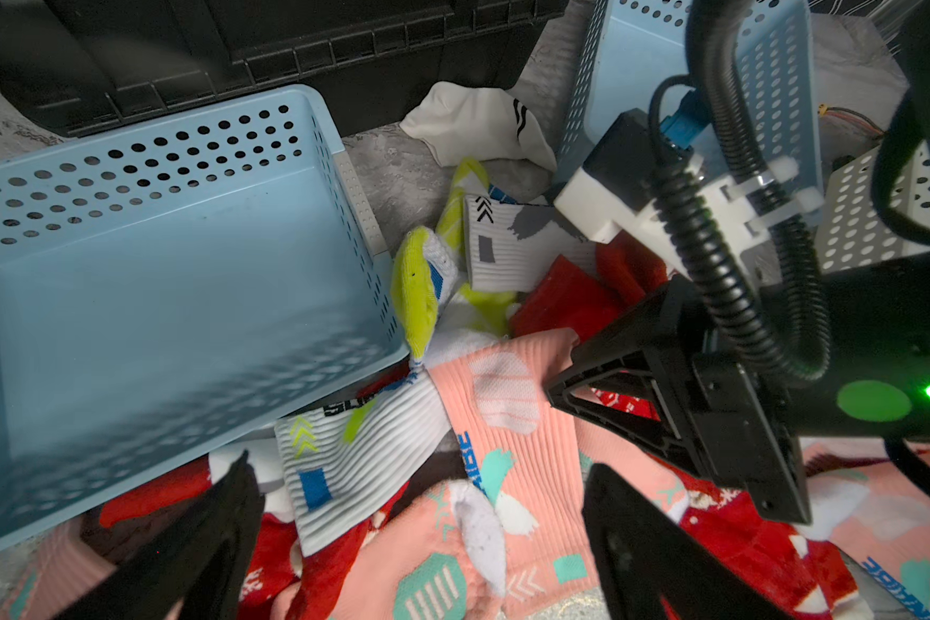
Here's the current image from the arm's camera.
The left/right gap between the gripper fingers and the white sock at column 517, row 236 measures 7.8 centimetres right.
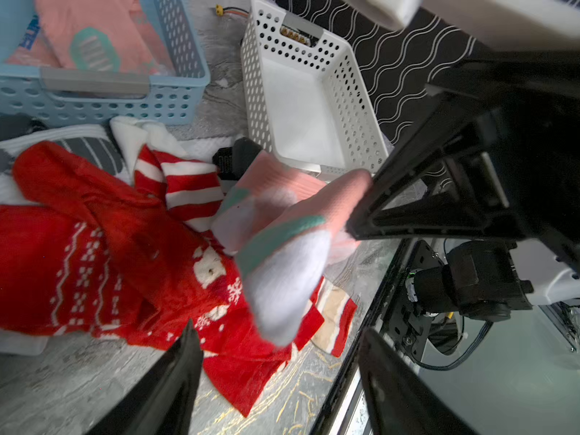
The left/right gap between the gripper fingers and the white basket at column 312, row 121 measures 5.9 centimetres right.
